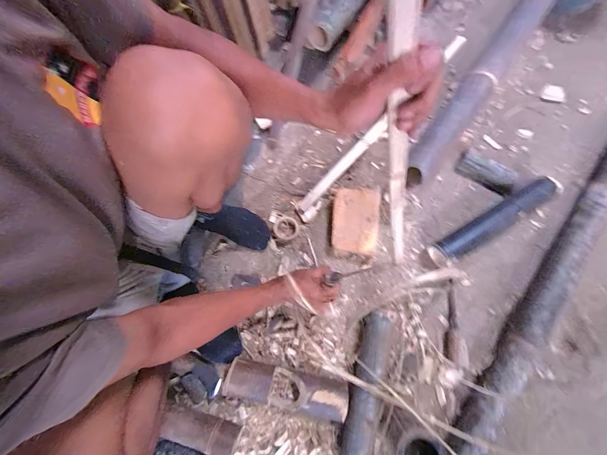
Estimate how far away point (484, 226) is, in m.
0.642
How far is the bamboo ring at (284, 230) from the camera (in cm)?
70.6
